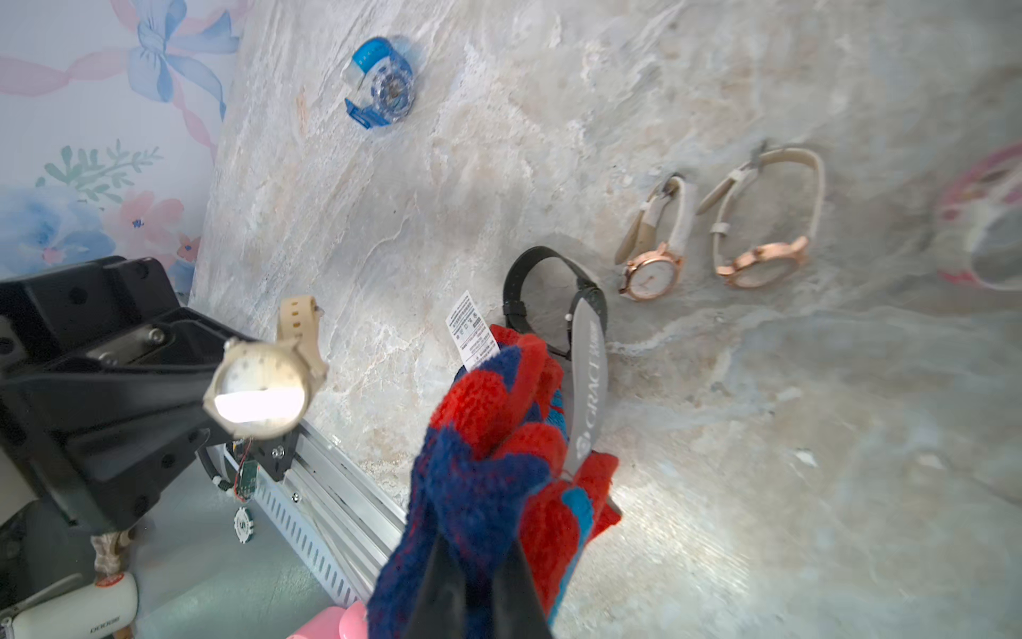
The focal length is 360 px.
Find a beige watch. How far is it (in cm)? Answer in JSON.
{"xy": [268, 378], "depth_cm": 12.7}
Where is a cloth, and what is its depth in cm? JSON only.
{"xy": [487, 464], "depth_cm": 7.8}
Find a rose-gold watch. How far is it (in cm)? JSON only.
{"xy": [654, 267], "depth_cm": 20.5}
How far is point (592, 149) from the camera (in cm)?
24.4
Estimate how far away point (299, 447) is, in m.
0.399
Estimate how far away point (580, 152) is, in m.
0.248
